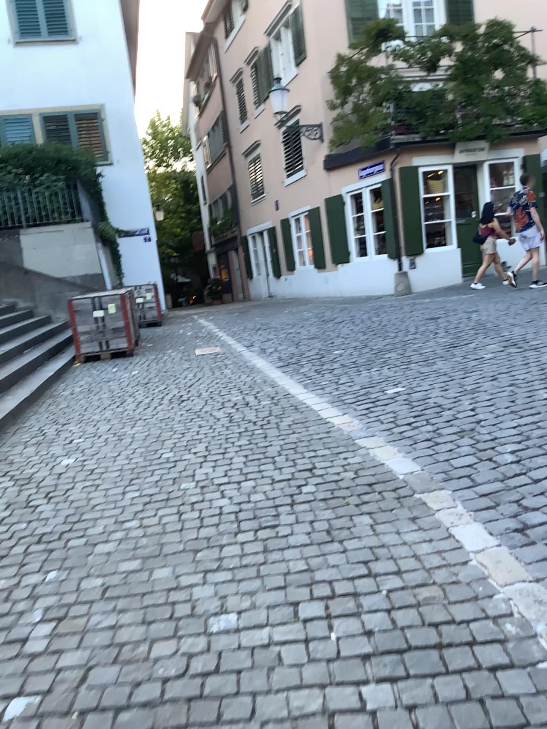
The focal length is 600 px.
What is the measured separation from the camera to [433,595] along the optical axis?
2135 millimetres

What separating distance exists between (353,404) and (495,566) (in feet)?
8.35

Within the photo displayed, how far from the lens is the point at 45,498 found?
11.3ft

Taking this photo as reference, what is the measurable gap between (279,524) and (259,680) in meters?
1.06

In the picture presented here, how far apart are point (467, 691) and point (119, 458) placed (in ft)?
9.42

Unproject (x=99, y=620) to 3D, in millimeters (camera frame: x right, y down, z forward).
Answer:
(-628, 962, 2195)

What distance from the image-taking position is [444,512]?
9.16 feet

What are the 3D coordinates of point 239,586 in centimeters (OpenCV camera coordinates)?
(-13, 89, 233)

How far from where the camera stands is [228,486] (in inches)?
133

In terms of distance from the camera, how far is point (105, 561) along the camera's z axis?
2.64m

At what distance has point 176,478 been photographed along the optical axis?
11.8 feet

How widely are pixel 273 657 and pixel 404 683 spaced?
0.41 m

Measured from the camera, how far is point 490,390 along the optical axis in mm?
4426

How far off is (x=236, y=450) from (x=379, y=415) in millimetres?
1101

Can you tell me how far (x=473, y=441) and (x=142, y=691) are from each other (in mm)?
2405

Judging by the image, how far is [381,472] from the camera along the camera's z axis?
3.37 metres

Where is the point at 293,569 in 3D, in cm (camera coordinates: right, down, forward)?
(9, 86, 242)

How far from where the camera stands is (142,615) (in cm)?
220
